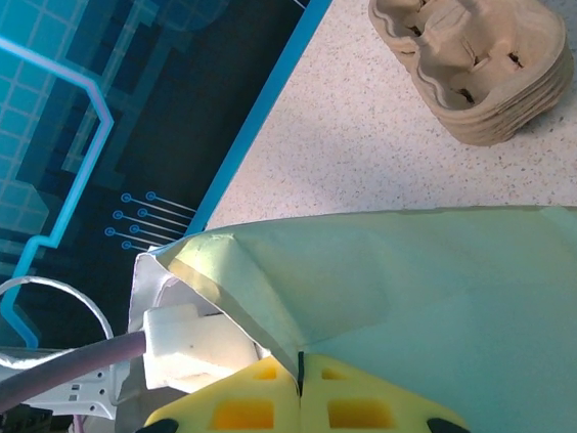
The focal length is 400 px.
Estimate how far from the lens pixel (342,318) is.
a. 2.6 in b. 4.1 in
b. 4.1 in
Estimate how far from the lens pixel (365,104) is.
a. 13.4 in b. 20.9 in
b. 20.9 in
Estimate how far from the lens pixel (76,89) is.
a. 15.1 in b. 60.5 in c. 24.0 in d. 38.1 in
c. 24.0 in
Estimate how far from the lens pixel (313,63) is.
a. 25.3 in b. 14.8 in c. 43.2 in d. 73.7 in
a. 25.3 in
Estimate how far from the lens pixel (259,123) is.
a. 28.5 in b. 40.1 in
a. 28.5 in
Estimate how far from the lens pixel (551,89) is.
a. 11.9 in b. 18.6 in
a. 11.9 in
